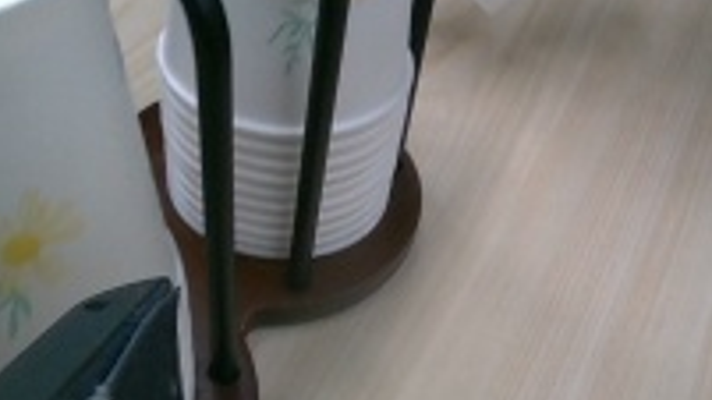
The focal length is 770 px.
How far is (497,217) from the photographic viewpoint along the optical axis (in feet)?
0.922

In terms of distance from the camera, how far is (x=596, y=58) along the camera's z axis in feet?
1.203

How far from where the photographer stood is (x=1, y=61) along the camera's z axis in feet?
0.335

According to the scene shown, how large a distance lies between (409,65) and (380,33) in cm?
2.8

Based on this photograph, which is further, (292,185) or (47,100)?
(292,185)

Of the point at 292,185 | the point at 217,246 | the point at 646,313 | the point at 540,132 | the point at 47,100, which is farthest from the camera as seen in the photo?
the point at 540,132

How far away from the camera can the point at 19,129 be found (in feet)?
0.354

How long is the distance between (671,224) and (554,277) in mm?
62

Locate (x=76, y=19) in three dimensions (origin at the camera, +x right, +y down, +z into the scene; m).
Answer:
(-0.038, -0.025, 0.110)

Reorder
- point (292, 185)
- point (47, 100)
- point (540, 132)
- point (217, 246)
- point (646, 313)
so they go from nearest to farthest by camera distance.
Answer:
point (47, 100), point (217, 246), point (292, 185), point (646, 313), point (540, 132)

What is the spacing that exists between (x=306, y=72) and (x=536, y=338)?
11.5 centimetres

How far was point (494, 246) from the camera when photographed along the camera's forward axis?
0.889 ft

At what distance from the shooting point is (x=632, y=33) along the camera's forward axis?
1.275 ft

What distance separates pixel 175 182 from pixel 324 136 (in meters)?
0.069

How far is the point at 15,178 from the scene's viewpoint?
11.1 centimetres

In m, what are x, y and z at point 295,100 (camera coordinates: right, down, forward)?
(-0.015, -0.024, 0.197)

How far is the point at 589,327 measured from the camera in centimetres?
24.9

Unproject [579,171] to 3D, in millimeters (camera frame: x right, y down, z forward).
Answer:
(90, -11, 306)

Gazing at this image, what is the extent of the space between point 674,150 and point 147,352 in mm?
289

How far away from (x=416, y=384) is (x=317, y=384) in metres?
0.030

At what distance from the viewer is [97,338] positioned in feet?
0.267

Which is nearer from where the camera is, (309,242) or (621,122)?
(309,242)

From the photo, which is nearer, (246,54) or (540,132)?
(246,54)
